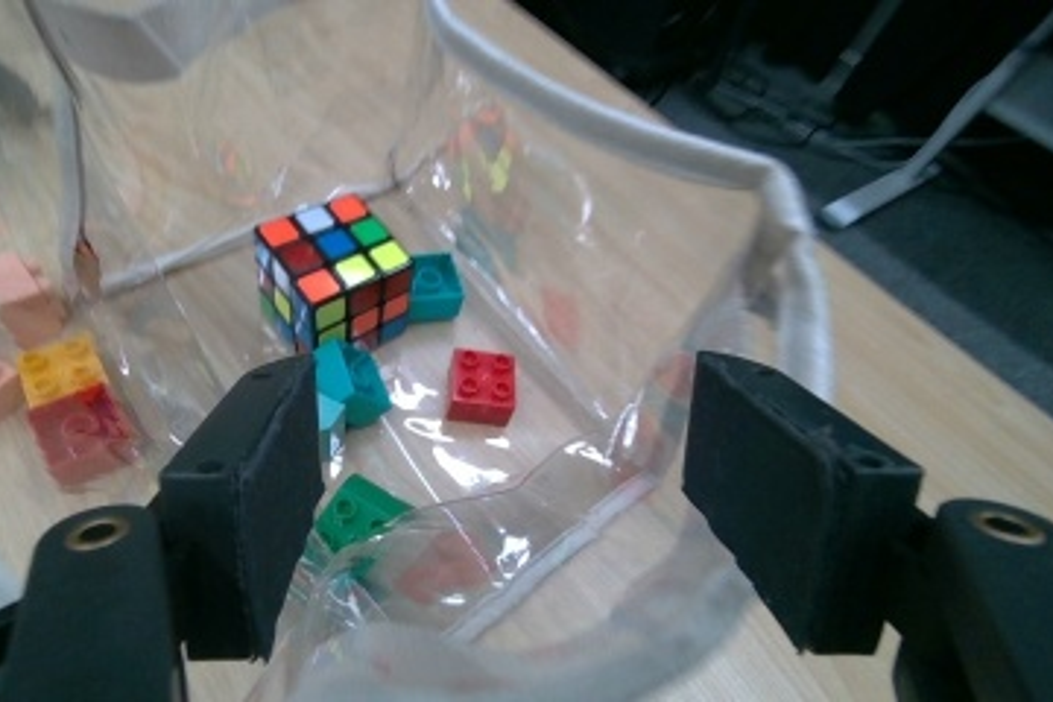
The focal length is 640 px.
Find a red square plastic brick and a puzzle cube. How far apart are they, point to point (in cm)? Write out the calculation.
Red square plastic brick: pixel (484, 372), depth: about 31.9 cm
Puzzle cube: pixel (331, 258), depth: about 29.2 cm
Gap across the image: about 8.9 cm
Depth gap = 31.9 - 29.2 = 2.7 cm
Straight-line distance = sqrt(gap across the image^2 + depth gap^2) = sqrt(8.9^2 + 2.7^2) = 9.3 cm
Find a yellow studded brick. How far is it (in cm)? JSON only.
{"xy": [59, 370], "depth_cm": 27.8}
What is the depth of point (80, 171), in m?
0.253
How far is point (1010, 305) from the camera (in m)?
1.491
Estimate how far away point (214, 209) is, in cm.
37.6
